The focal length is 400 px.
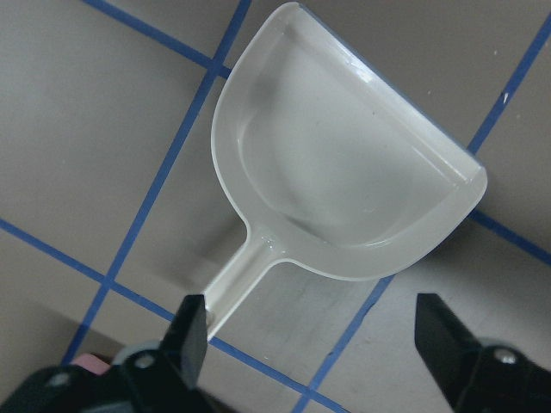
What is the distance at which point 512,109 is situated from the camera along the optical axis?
32.3cm

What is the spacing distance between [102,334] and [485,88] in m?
0.405

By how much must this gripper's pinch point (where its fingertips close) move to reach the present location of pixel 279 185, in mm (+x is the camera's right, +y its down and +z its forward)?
(-14, -56, 184)

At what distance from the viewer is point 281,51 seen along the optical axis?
31.9 centimetres

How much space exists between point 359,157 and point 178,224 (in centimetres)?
16.9

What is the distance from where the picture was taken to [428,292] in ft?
1.176

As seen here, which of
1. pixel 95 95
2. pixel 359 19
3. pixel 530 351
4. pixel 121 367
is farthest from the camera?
pixel 530 351

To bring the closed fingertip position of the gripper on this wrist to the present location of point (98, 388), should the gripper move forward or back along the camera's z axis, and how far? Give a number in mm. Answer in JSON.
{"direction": "back", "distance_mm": 61}

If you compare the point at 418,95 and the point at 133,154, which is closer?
the point at 418,95

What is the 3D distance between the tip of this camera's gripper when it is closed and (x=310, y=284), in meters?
0.208

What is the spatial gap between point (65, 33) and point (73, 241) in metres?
0.180

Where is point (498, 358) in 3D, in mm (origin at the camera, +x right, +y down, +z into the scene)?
(53, 37, 98)

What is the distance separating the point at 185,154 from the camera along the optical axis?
348 millimetres

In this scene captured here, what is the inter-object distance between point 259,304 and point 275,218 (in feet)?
0.271

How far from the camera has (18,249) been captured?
37.4 cm

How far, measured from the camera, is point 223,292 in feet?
1.208

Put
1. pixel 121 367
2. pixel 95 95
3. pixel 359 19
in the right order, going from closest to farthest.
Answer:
pixel 121 367 → pixel 359 19 → pixel 95 95

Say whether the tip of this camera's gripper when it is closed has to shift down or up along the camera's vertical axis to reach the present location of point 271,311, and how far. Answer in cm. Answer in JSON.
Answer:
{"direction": "down", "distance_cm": 6.0}

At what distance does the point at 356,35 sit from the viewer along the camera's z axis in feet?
1.042

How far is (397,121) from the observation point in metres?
0.326

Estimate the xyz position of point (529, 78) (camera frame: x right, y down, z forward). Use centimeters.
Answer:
(19.6, -10.1, 31.8)

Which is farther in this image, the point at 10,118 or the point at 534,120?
the point at 10,118

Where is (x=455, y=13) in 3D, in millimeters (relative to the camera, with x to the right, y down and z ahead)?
(134, -149, 312)

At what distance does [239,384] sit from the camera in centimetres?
38.9

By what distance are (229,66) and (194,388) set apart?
29.4cm

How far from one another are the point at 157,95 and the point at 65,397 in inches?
11.46
